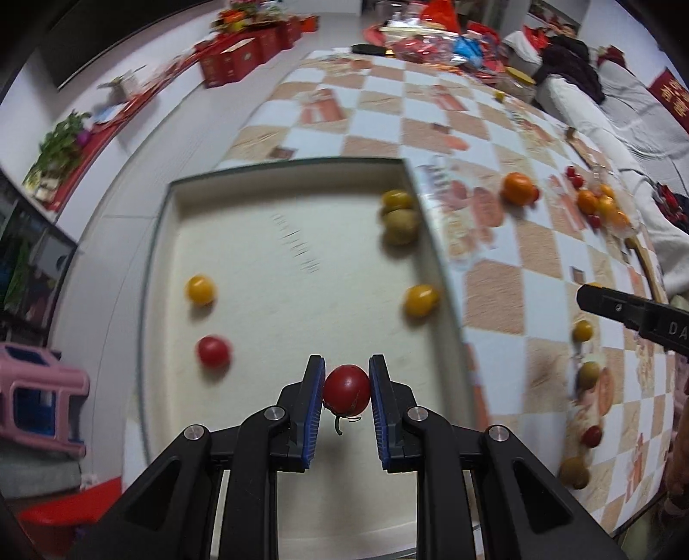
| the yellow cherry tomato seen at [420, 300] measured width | 26 mm |
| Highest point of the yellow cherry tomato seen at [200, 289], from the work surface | 29 mm |
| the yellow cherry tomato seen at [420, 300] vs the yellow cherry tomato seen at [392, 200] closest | The yellow cherry tomato seen at [420, 300] |
